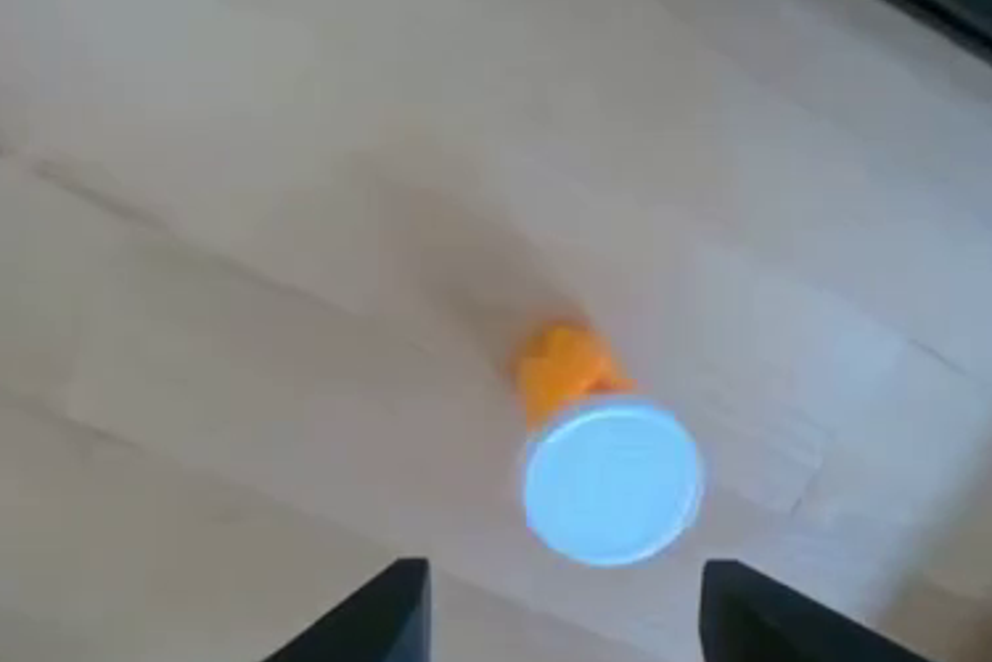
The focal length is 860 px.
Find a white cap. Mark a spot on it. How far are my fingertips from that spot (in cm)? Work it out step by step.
Where the fingertips would meet: at (561, 593), depth ≈ 10.9 cm
White cap: at (604, 475), depth ≈ 13.1 cm
Forward = object depth - fingertip depth = 13.1 - 10.9 = 2.2 cm
Right of the fingertips ≈ 0.9 cm
Down from the fingertips ≈ -1.4 cm
Distance = √(forward² + right² + down²) = √(2.2² + 0.9² + (-1.4)²) = 2.8 cm
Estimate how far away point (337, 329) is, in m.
0.182
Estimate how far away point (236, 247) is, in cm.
17.5
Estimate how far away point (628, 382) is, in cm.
18.6
